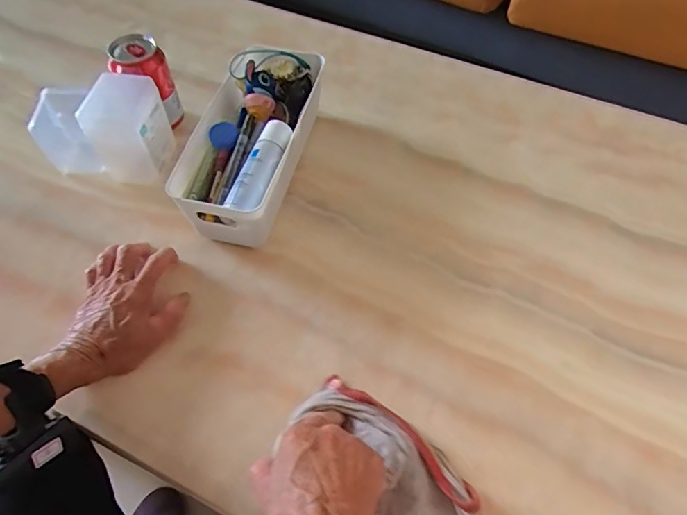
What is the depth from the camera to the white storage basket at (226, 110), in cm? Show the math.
Opposite edges: (294, 51), (216, 241)
Physical span across the line of sight: about 23.8 cm
Apparent span = sqrt((294 - 216)^2 + (241 - 51)^2) = 205 px
Focal length: about 490 px
Depth = focal length * physical span / apparent span = 490 * 23.8 / 205 = 56.9 cm
